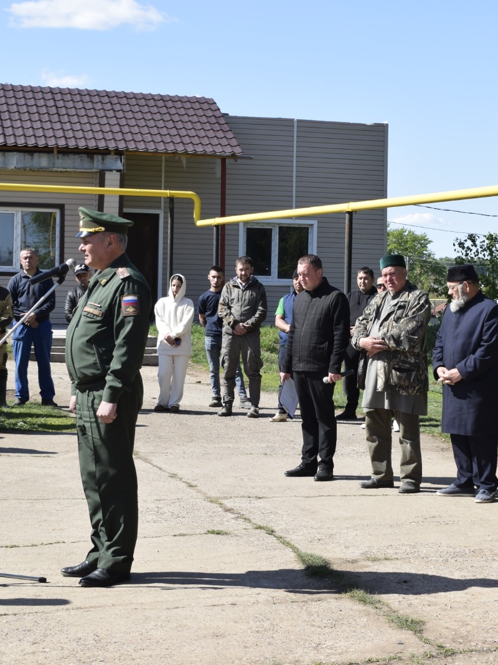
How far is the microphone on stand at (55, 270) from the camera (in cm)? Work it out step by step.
Opposite edges: (30, 283), (75, 264)
Actual size ≈ 29.0 cm
Size in pixels = √((75 − 30)² + (283 − 264)²) = 49 px
Focal length ≈ 1050 px
Depth = focal length × actual size ÷ size in pixels = 1050 × 29.0 ÷ 49 = 621.4 cm
